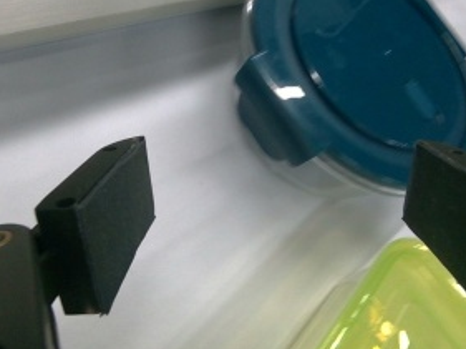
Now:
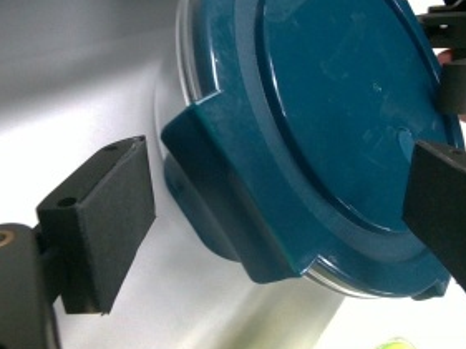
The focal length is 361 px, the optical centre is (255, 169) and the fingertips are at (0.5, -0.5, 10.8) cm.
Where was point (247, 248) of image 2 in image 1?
[288, 145]
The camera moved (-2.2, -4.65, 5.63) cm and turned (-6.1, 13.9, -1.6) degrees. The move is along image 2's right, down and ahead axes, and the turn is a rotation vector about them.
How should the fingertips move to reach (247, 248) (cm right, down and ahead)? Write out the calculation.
In image 1: (288, 145)
Lens distortion: small
Without the rotation = (288, 145) rotated by (6.1, -13.9, 1.6) degrees = (201, 105)
Disparity in y = 105 - 248 = -143 px
Pixels from centre = 105 - 169 = -64 px
Depth = (focal length * move down - pixels from centre * move ahead) / disparity = (361 * (-4.65) - (-64) * 5.63) / (-143) = (-1678.65 - (-360.32)) / (-143) = -1318.33 / (-143) = 9.2 cm
Right of the camera = (x - centre x) * depth / focal length = (247 - 255) * 9.2 / 361 = -0.2 cm
Down from the camera = (y - centre y) * depth / focal length = (248 - 169) * 9.2 / 361 = 2.0 cm
Offset = (right, down, depth) - fingertips = (-0.2, 2.0, 9.2) - (0.5, -0.5, 10.8) = (-0.7, 2.5, -1.6) cm
If I closed now, would that point be between the fingertips? no
